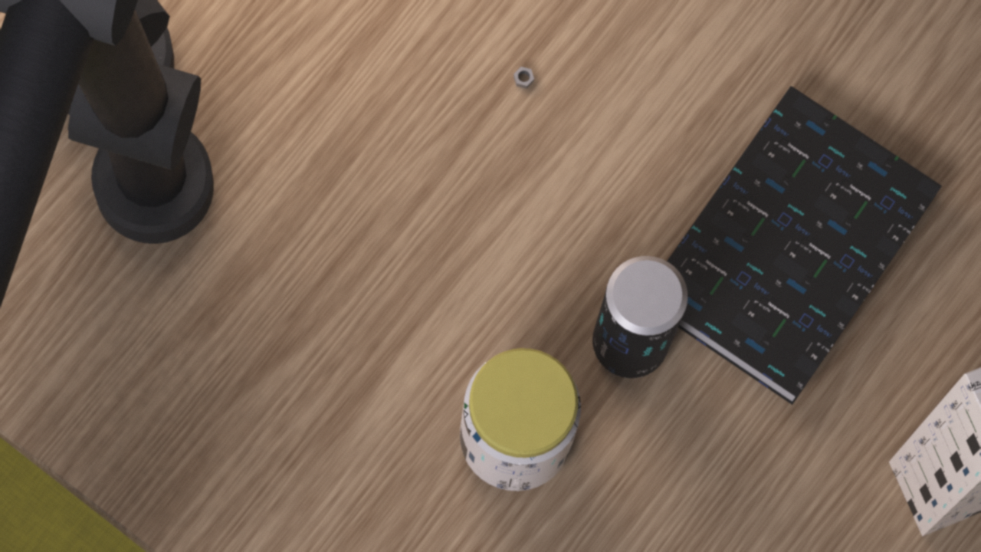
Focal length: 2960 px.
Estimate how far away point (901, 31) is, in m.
2.12
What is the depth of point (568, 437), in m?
1.93
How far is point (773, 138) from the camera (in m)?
2.07
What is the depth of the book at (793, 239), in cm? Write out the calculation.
Actual span ≈ 18.7 cm
Edges: (716, 352), (865, 135)
Span in the image = √((865 - 716)² + (352 - 135)²) = 263 px
Distance = focal length · actual span / span in the image = 2960 · 18.7 / 263 = 210.5 cm
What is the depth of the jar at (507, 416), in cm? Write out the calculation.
Actual span ≈ 7.4 cm
Edges: (464, 405), (574, 433)
Span in the image = √((574 - 464)² + (433 - 405)²) = 114 px
Distance = focal length · actual span / span in the image = 2960 · 7.4 / 114 = 192.1 cm
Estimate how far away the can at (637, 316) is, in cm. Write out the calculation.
Actual span ≈ 5.1 cm
Edges: (601, 304), (676, 329)
Span in the image = √((676 - 601)² + (329 - 304)²) = 79 px
Distance = focal length · actual span / span in the image = 2960 · 5.1 / 79 = 191.1 cm
